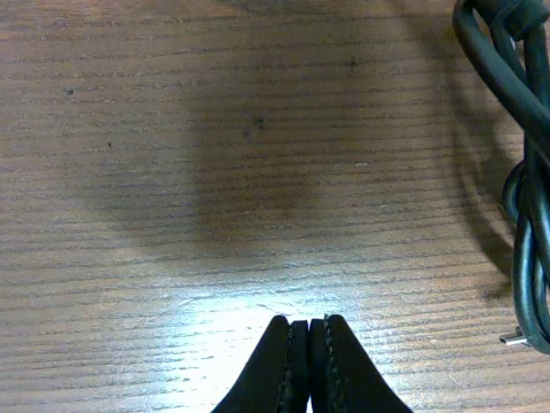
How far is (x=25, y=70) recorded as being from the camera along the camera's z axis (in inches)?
5.00

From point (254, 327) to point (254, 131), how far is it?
0.071m

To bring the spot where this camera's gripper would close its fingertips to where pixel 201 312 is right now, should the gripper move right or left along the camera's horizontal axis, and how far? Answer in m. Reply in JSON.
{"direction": "left", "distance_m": 0.034}

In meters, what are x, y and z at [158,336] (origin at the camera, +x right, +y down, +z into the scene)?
(-0.042, 0.047, 0.138)

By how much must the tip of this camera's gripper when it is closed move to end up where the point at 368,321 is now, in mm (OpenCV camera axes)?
(28, 10, 45)

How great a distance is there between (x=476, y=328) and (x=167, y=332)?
11.9cm

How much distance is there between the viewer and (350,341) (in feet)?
0.253

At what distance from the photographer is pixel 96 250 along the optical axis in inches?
5.28

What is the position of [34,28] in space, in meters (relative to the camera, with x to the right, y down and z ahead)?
(-0.077, -0.057, 0.126)

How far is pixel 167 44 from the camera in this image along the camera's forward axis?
12.7 centimetres

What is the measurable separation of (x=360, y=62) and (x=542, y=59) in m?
0.056

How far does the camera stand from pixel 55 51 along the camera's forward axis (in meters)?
0.127

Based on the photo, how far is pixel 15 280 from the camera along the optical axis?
0.134 meters

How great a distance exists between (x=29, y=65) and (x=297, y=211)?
0.327 ft

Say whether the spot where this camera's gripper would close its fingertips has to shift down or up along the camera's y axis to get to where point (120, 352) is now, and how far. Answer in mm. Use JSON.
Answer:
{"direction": "down", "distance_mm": 19}

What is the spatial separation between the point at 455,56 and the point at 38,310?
173 mm

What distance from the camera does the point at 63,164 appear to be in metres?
0.131

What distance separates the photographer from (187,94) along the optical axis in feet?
0.423

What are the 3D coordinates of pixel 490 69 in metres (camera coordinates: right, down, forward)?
(0.050, -0.032, 0.082)

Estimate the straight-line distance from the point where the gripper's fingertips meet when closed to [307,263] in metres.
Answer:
0.044

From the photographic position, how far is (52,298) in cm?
13.6

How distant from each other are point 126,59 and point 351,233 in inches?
3.83
